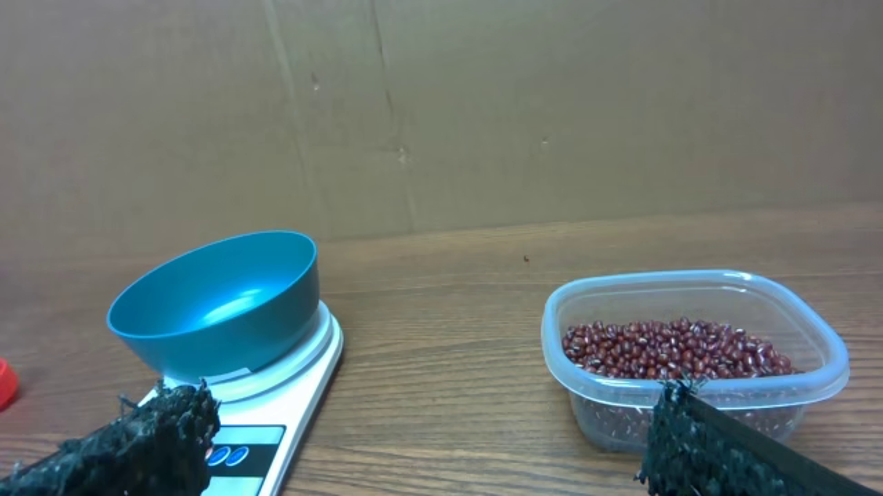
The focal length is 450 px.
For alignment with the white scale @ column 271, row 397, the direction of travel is left.
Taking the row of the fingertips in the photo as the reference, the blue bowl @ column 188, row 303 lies above it.
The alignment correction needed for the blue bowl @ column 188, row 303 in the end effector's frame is 23.8cm to the left and 15.3cm down.
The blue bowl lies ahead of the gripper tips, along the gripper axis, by 28.7cm.
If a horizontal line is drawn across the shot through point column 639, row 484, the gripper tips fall above it.
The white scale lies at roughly 34.5cm from the camera.
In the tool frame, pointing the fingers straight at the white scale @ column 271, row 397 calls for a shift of 13.0cm to the left and 17.9cm down.
